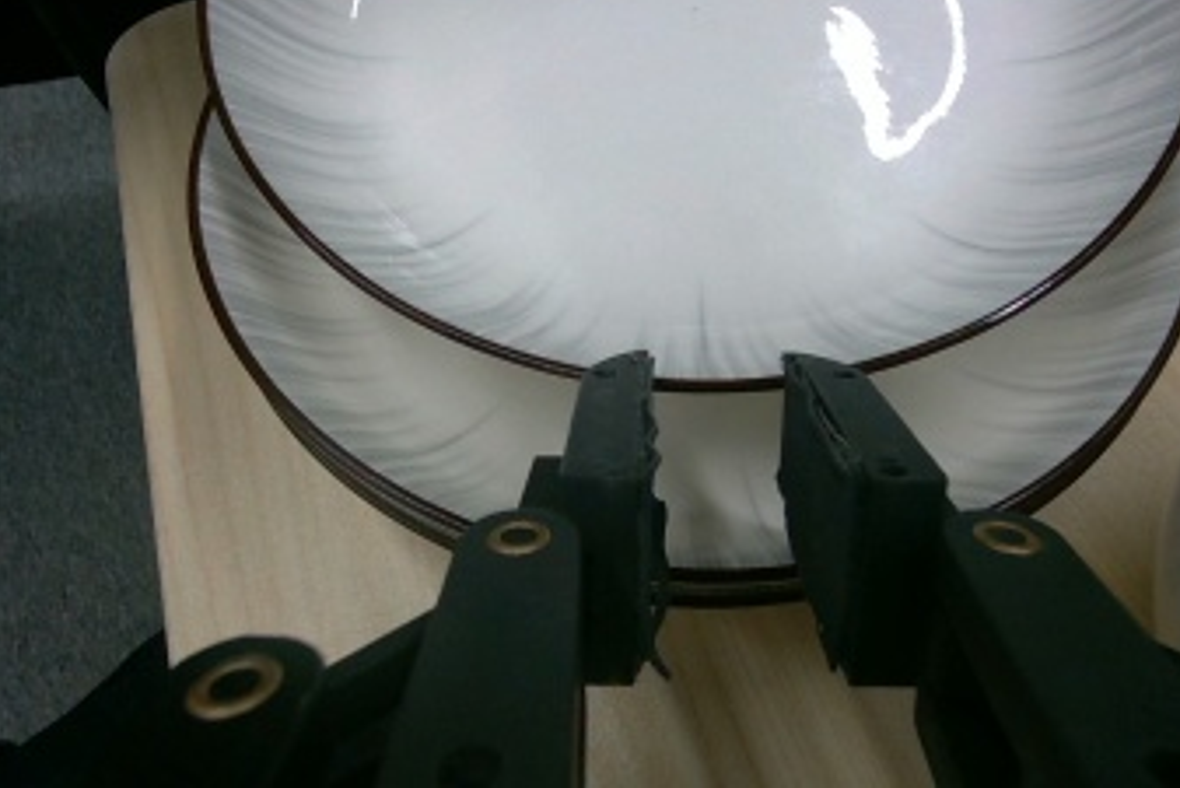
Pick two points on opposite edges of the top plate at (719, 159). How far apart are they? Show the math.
Actual size ≈ 14.2 cm
Edge pixels: (250, 168), (1164, 168)
Apparent size = 1164 - 250 = 914 px
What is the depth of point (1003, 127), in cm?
14.8
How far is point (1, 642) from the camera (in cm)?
72.4
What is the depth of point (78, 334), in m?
0.905
